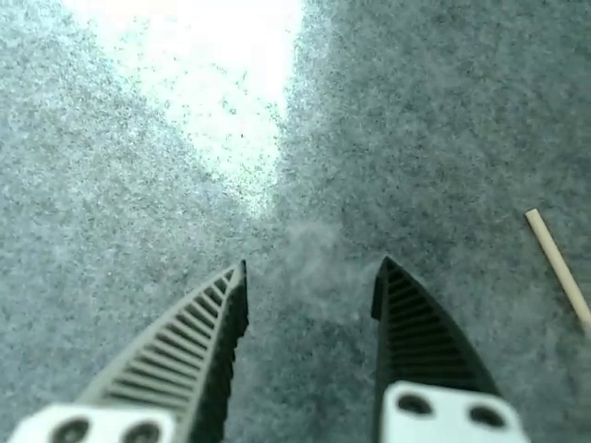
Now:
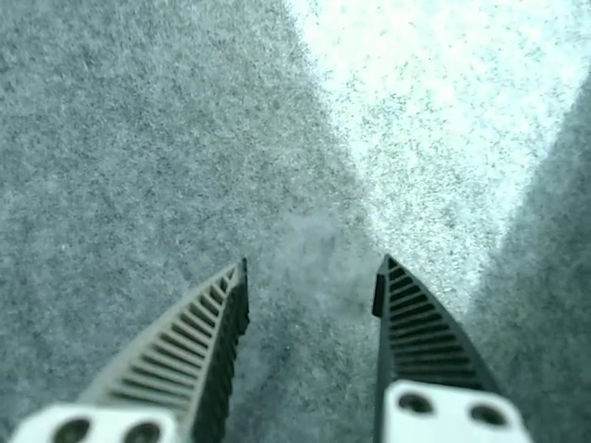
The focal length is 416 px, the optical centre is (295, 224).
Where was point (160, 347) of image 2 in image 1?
on the gripper
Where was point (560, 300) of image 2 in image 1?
[360, 142]
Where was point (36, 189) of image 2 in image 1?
out of view
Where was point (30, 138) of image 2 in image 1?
out of view
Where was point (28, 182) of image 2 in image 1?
out of view
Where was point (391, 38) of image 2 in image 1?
out of view
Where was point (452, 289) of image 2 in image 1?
[255, 166]
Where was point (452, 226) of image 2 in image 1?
[232, 112]
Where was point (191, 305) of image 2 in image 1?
on the gripper
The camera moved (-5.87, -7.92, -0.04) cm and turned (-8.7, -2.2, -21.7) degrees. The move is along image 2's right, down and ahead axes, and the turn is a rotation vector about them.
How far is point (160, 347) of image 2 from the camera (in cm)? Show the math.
Same point in image 1: it moves with the camera, so can't triangulate
Estimated depth ≈ 9.2 cm
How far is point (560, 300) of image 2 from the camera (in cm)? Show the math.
Same point in image 1: (360, 142)
Lens distortion: small
Without the rotation = (360, 142) rotated by (8.7, 2.2, 21.7) degrees = (418, 109)
Shift in y = 109 − 300 = -191 px
Pixels from centre = 109 − 224 = -115 px
Depth = (focal length × move down − pixels from centre × move ahead) / shift = (416 × (-7.92) − (-115) × (-0.04)) / (-191) = (-3294.72 − 4.6) / (-191) = -3299.32 / (-191) = 17.3 cm
